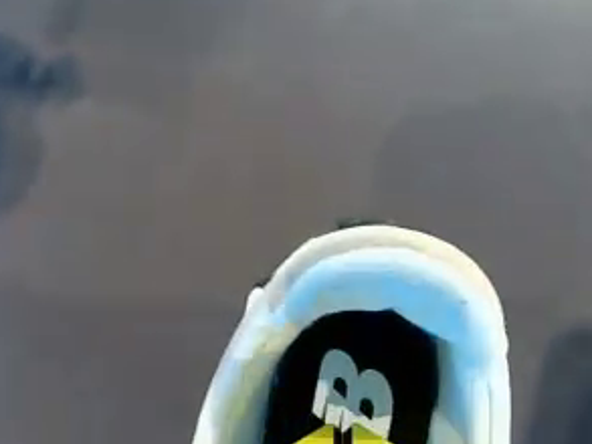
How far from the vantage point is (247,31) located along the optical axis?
252mm

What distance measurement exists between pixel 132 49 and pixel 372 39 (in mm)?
155

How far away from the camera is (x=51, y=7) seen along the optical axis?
27.9cm

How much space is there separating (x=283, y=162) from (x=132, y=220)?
84 mm

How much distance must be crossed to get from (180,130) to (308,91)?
7.3cm

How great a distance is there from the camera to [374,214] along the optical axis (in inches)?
8.11

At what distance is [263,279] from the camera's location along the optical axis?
0.196 meters

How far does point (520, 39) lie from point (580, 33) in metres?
0.070

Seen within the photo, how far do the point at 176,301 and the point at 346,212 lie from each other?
9.2 centimetres

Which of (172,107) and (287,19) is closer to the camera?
(172,107)

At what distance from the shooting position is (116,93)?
23.9 centimetres

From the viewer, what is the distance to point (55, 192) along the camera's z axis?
0.711 feet

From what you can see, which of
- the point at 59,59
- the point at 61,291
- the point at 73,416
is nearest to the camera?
the point at 73,416

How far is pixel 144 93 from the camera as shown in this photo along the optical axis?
23.7 cm

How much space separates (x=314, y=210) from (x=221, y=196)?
4.7cm

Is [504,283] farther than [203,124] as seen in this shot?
No

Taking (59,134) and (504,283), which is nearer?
(504,283)

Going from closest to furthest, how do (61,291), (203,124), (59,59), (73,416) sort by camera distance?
1. (73,416)
2. (61,291)
3. (203,124)
4. (59,59)

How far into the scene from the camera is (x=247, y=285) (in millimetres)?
195

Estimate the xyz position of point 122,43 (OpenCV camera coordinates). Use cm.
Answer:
(-11.9, -12.3, 25.4)

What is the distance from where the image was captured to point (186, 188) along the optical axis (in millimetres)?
214

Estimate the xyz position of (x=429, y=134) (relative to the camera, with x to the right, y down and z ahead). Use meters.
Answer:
(0.072, -0.049, 0.222)

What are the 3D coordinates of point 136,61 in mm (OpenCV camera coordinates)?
(-104, -104, 247)
